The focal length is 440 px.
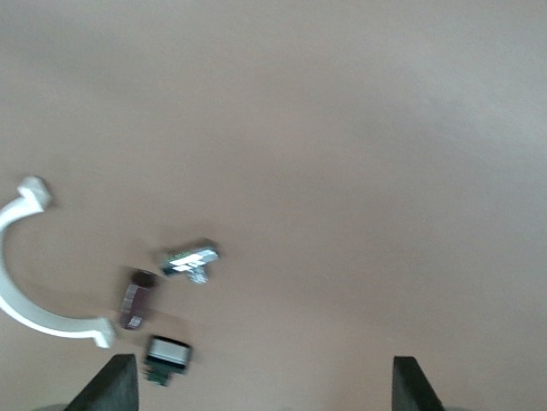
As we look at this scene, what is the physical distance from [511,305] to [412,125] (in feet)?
0.886

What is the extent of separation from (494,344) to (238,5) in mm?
497

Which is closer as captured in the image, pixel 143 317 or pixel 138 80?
pixel 138 80

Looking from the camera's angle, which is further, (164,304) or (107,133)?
(164,304)

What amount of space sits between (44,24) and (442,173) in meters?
0.391

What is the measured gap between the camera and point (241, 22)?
0.378m

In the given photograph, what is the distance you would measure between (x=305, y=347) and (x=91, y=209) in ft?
0.962

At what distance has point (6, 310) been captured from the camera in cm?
46.2

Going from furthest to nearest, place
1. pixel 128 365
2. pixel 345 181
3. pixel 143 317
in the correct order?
pixel 143 317 → pixel 345 181 → pixel 128 365

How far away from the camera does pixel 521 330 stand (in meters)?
0.531

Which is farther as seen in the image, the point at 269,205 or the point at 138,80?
the point at 269,205

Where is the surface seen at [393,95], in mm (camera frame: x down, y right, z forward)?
(-104, 113, 407)

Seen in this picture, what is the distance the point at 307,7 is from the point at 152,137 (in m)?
0.183

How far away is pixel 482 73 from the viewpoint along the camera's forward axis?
401mm

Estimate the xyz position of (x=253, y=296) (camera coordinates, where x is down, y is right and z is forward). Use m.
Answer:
(0.103, -0.023, 0.494)

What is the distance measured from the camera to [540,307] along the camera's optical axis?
20.34 inches

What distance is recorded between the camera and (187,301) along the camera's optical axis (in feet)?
1.619

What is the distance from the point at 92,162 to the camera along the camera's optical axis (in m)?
0.424

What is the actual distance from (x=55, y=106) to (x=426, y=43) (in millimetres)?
342

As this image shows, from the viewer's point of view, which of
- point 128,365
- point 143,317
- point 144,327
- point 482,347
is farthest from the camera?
point 482,347

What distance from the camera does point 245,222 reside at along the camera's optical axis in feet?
1.495

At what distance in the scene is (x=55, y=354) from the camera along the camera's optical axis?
1.698 feet

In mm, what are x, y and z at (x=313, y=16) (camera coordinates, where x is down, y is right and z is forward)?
(-164, 35, 378)
